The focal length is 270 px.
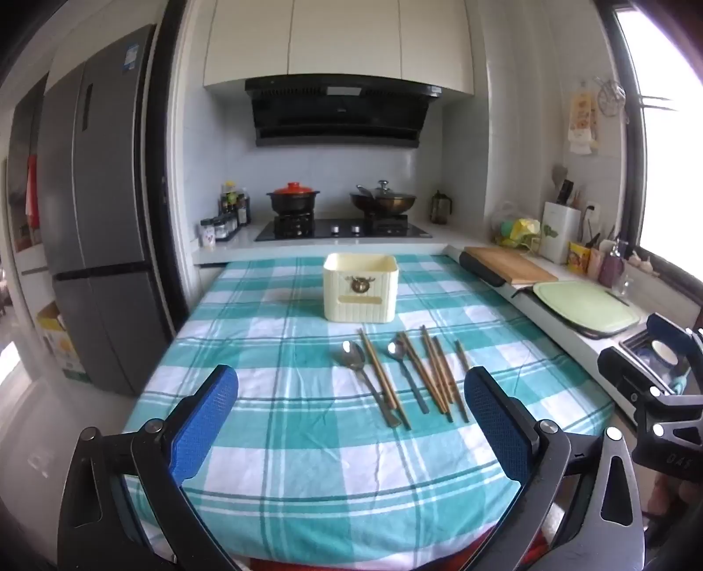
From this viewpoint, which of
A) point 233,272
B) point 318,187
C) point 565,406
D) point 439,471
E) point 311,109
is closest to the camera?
point 439,471

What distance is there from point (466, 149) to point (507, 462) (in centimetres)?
145.2

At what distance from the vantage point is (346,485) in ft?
0.863

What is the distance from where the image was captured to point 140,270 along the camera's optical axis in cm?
85.6

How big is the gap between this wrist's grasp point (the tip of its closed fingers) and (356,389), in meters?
0.320

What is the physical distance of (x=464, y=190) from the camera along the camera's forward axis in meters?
1.254

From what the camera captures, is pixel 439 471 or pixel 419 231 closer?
pixel 439 471

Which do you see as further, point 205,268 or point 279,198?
point 279,198

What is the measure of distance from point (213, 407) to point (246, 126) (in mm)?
1583

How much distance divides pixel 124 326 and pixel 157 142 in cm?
83.3

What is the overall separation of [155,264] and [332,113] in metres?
1.064

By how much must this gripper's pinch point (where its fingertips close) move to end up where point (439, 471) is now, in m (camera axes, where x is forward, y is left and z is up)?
(0.143, -0.114, -0.193)

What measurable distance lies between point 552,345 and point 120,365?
1.803 meters

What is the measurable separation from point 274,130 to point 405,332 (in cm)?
120.4

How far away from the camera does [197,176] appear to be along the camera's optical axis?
0.936m

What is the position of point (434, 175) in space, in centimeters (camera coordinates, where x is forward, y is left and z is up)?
(148.1, -51.4, 69.7)

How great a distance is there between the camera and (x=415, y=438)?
32.8 cm

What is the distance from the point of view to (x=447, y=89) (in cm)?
97.4

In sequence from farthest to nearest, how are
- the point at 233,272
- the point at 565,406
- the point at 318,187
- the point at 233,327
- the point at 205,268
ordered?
the point at 318,187
the point at 205,268
the point at 233,272
the point at 233,327
the point at 565,406

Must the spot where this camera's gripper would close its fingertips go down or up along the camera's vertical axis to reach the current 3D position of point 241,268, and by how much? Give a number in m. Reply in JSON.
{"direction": "up", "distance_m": 0.116}

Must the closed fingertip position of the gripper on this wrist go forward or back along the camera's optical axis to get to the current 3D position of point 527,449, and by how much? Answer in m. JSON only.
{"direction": "back", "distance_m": 0.074}

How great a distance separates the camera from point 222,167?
125.3 cm

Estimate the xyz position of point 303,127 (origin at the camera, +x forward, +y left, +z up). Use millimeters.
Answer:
(1193, 231, 832)

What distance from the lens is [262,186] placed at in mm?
1392

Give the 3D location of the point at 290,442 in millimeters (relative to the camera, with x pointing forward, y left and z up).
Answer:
(323, 80, -206)

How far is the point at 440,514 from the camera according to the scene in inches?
8.60

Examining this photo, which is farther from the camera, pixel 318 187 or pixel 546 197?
pixel 318 187
